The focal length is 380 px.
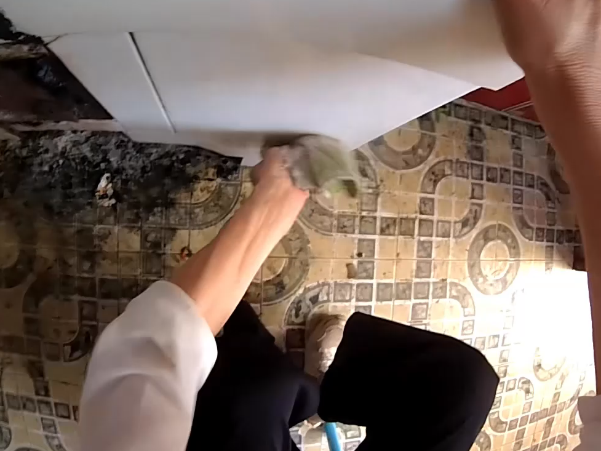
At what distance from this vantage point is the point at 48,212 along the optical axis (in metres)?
0.68

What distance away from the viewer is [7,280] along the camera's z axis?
64.7cm

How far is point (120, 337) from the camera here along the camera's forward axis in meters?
0.27

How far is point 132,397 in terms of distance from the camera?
0.798 ft

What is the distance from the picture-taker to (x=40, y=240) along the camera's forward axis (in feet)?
2.17

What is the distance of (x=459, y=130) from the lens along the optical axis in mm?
882

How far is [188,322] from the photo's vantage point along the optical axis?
29.6 cm

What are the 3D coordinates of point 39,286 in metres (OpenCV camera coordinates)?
(-0.562, 0.124, 0.667)

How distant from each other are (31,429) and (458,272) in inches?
44.74

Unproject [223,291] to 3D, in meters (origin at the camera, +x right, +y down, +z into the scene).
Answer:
(-0.073, 0.061, 0.347)

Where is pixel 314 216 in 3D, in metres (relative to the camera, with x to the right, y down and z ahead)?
(0.030, -0.019, 0.799)

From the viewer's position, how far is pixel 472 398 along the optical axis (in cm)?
37.3

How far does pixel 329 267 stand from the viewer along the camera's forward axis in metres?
0.80
